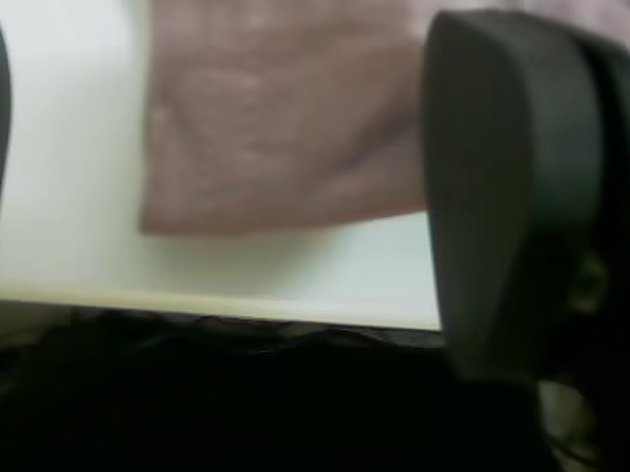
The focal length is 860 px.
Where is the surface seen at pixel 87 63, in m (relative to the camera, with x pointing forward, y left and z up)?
(0.127, 0.035, 0.026)

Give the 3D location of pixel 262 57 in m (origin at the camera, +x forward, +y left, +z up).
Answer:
(0.123, 0.008, 0.026)

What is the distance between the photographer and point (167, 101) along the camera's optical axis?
0.126m

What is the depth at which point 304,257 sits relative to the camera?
0.132 m

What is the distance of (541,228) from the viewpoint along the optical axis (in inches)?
3.05

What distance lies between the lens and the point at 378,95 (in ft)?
0.406

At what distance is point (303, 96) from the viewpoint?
0.124 meters

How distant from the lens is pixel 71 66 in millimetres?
127

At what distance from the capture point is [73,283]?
0.444 feet

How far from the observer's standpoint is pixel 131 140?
0.129 m

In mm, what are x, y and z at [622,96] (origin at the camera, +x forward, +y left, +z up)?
(78, -27, 13)

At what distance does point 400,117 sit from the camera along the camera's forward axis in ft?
0.408
